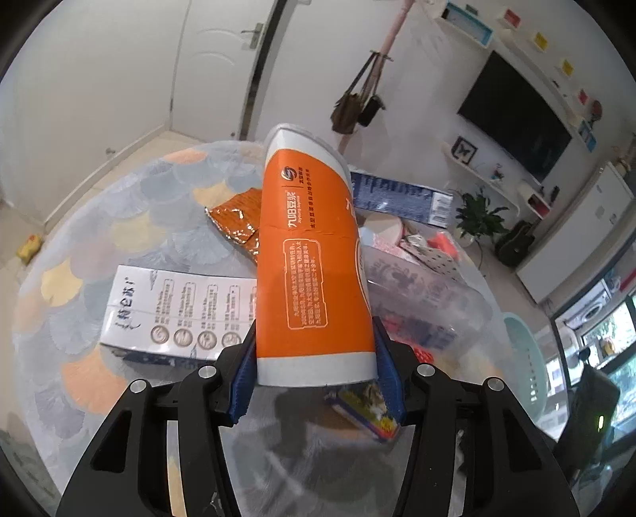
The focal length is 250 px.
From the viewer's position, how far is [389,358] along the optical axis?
87mm

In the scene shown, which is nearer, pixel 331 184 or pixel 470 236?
pixel 331 184

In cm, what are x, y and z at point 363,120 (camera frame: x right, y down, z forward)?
(26.6, -82.9, 122.9)

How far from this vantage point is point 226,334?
126 mm

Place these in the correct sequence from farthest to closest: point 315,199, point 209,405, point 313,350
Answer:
point 315,199
point 313,350
point 209,405

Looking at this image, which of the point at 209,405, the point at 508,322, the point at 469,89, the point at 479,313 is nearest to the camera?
the point at 209,405

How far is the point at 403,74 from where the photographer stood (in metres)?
1.134

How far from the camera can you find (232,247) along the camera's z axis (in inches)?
7.98

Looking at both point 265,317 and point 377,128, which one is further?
point 377,128

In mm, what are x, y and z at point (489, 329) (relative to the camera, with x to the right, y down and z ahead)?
(234, 88, 263)

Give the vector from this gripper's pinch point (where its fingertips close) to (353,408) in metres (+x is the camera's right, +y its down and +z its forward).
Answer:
(0.024, 0.061, 0.011)

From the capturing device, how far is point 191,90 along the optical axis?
50.35 inches

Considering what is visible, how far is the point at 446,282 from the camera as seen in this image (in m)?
0.202

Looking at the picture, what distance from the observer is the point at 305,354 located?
0.087 metres

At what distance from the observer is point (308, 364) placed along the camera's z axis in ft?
0.280

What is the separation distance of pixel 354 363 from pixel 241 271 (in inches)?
5.28

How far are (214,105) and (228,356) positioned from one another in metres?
1.851

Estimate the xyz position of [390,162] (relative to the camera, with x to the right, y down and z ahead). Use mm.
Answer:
(536, -747, 1633)

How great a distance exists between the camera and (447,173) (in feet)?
5.231

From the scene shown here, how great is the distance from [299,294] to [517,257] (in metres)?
2.688

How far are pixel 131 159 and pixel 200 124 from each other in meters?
0.588

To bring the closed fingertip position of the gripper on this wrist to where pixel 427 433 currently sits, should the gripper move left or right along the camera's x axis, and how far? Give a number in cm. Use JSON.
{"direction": "right", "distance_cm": 3.0}

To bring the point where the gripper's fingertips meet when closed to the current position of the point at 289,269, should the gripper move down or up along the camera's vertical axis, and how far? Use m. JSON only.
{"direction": "up", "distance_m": 0.033}

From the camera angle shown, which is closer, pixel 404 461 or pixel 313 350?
pixel 313 350

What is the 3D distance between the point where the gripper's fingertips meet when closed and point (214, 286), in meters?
0.066

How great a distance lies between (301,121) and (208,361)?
1729mm
